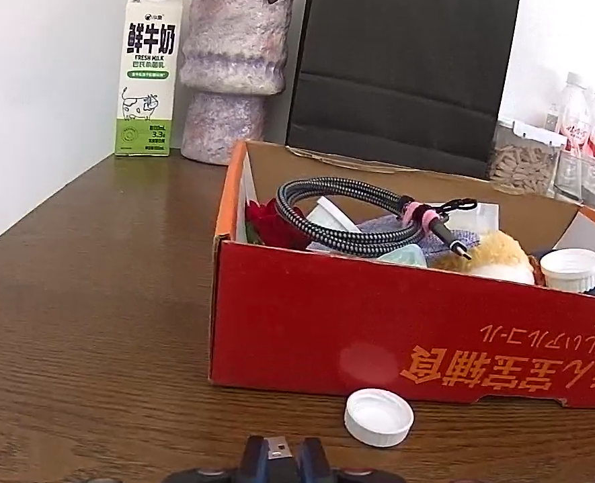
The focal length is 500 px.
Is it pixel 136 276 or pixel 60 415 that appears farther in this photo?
pixel 136 276

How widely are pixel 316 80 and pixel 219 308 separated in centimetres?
44.9

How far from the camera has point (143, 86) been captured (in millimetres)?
600

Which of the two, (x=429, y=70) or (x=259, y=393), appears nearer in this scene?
(x=259, y=393)

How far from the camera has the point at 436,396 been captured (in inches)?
9.00

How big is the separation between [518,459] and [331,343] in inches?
4.14

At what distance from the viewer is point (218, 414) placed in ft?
0.676

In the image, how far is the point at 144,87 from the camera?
0.601m

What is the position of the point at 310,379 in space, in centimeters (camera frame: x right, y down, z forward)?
(0.6, 6.2, 22.0)

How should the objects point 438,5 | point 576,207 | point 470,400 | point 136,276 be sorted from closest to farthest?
point 470,400 < point 136,276 < point 576,207 < point 438,5

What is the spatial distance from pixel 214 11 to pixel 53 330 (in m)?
0.443

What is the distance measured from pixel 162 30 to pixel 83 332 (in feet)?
1.518

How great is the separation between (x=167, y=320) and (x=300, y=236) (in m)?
0.088

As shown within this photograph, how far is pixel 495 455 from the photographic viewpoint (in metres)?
0.202

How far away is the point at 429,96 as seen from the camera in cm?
59.6

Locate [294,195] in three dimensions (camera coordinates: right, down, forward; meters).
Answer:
(-0.002, -0.028, 0.303)

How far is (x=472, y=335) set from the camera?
0.214m

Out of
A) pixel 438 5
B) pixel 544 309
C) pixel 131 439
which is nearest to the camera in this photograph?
pixel 131 439

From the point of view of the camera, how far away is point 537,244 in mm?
453

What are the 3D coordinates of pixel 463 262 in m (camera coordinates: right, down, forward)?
(0.098, 0.010, 0.286)

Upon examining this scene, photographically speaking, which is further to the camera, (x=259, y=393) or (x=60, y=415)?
(x=259, y=393)

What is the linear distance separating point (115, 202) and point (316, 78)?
28.6 cm

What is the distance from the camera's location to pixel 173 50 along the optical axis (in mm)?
593
